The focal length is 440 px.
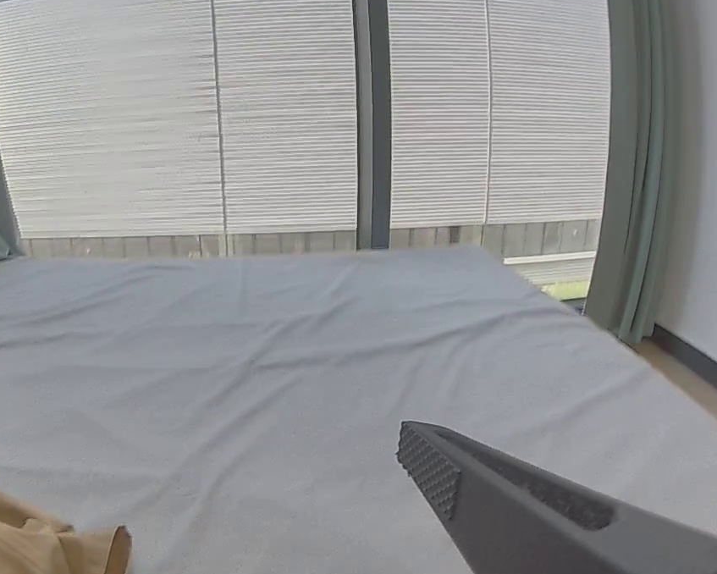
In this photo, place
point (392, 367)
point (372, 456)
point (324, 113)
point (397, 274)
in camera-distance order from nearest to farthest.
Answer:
point (372, 456)
point (392, 367)
point (397, 274)
point (324, 113)

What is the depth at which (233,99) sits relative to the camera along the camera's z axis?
4.430 ft

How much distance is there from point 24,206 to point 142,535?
1347mm

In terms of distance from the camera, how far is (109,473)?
515mm

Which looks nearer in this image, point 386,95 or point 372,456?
point 372,456

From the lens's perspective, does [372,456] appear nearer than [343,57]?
Yes

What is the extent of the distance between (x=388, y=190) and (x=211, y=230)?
24.80 inches

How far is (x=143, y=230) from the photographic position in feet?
4.600

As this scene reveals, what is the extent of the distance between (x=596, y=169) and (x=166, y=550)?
5.982 ft

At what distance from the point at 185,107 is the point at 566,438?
4.472 ft

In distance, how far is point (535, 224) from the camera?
1.689 m

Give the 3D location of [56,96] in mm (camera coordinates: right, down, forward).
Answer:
(-998, -640, 1149)

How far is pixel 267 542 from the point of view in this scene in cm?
47.5

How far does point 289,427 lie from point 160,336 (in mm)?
383

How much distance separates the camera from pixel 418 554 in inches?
19.09

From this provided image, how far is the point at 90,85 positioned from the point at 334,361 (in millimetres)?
1208

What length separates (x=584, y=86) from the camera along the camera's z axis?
155.4cm

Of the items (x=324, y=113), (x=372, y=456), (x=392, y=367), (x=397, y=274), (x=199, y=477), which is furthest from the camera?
(x=324, y=113)

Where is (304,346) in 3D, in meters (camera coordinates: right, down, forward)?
(-0.105, 0.120, 0.896)

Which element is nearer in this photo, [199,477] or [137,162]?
[199,477]

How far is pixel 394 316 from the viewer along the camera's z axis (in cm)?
105.0

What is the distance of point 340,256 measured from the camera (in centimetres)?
143.5

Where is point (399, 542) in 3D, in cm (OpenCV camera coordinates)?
(6.3, 29.0, 49.9)
